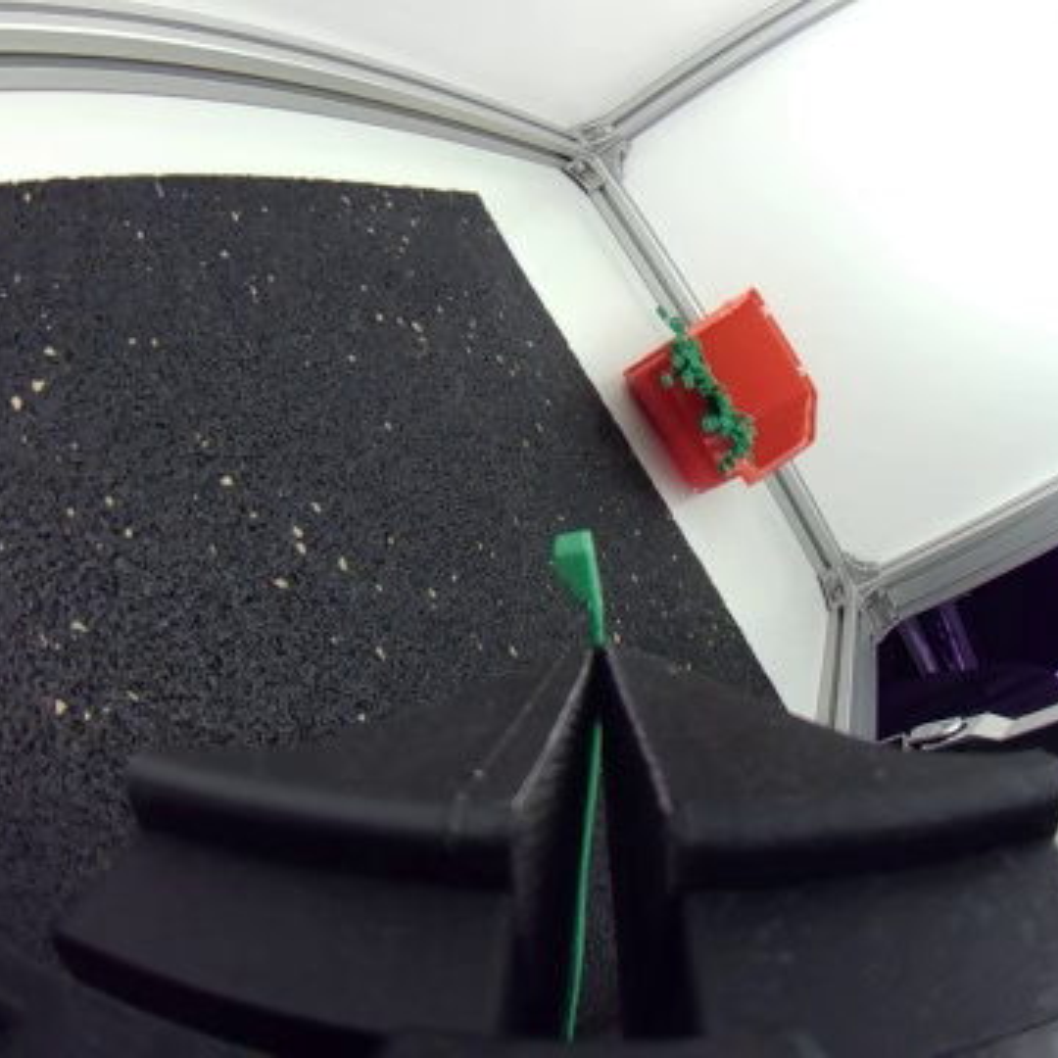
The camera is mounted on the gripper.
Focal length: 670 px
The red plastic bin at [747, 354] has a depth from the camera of twenty-eight inches.
